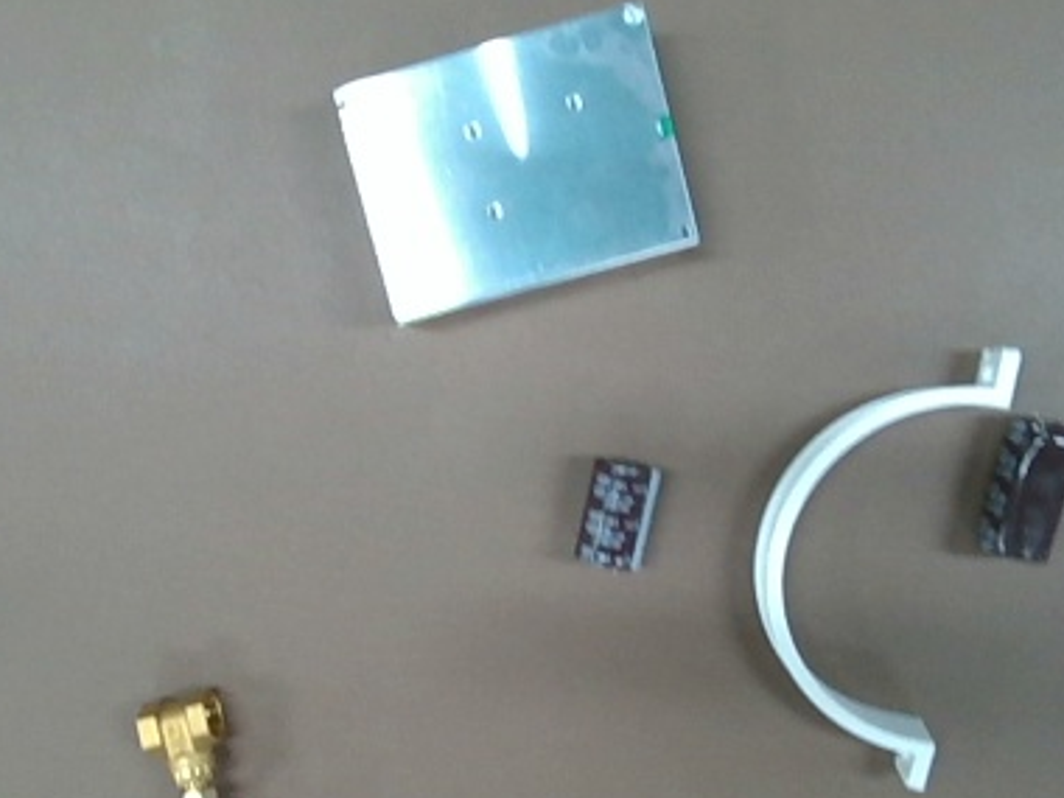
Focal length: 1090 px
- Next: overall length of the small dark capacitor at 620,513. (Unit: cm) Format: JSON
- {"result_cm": 4.8}
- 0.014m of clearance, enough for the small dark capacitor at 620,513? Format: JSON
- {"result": false}
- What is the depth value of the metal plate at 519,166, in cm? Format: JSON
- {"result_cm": 44.3}
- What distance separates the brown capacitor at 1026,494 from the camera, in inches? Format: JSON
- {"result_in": 18.2}
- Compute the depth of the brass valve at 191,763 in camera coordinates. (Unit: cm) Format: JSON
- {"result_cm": 50.4}
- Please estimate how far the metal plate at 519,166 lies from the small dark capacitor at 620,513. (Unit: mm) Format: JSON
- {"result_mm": 152}
